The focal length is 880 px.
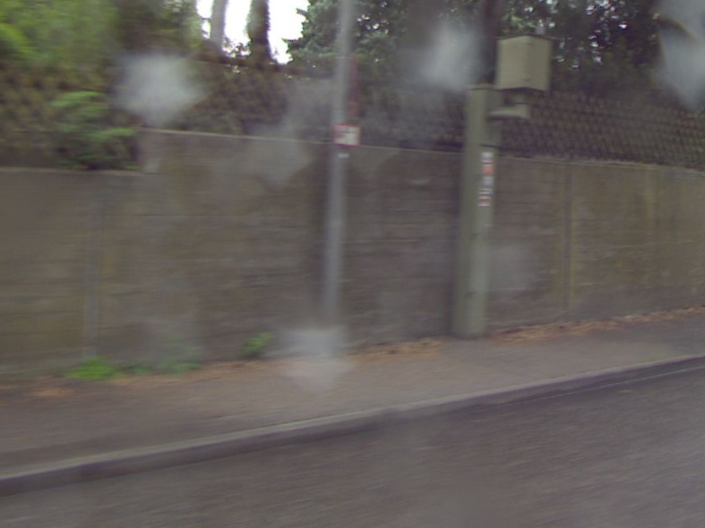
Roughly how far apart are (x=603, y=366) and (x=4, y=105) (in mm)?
5639

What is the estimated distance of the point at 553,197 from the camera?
10765mm

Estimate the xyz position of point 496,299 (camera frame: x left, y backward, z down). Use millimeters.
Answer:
(-1682, -10164, 391)

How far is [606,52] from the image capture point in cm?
1244

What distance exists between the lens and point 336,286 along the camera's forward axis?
8776 mm

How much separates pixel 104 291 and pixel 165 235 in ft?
2.21

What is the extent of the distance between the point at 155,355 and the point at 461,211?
3596 mm

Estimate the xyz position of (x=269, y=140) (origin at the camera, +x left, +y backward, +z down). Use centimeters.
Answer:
(76, -823, -111)

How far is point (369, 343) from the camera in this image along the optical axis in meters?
8.52

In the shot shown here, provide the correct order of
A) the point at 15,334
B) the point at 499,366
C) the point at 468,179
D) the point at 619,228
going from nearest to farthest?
the point at 15,334
the point at 499,366
the point at 468,179
the point at 619,228

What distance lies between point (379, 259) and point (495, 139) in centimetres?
228

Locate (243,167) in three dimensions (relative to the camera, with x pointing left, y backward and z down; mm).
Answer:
(978, -8068, -844)

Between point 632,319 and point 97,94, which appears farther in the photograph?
point 632,319

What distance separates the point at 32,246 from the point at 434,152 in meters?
4.31

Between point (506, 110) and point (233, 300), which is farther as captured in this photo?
point (506, 110)

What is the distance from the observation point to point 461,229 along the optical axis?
30.6 feet

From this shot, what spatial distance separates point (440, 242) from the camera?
958 cm

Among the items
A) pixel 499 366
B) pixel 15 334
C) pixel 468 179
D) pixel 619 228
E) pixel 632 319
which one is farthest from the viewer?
pixel 619 228

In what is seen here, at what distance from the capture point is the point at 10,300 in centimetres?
692

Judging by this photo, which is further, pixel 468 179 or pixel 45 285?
pixel 468 179

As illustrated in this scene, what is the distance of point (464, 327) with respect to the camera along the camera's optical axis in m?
9.40

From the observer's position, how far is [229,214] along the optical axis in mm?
7989

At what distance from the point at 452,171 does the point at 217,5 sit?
3.50m
